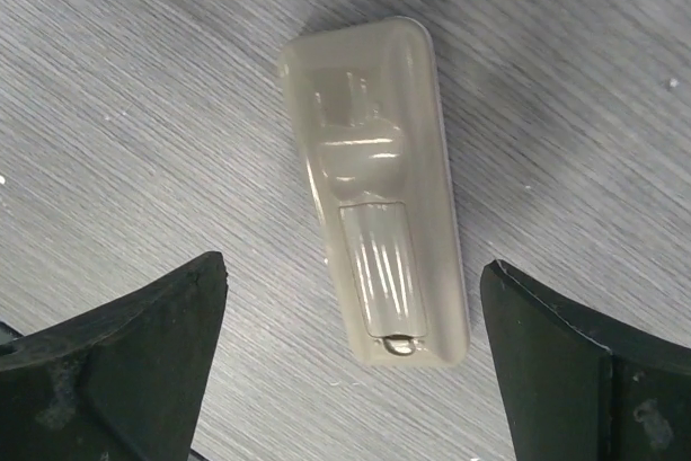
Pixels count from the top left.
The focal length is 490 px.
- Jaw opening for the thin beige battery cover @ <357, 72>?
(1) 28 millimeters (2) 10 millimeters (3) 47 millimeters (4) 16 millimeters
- (3)
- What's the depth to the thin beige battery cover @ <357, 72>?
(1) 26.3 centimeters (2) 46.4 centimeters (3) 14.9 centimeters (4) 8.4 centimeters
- (3)
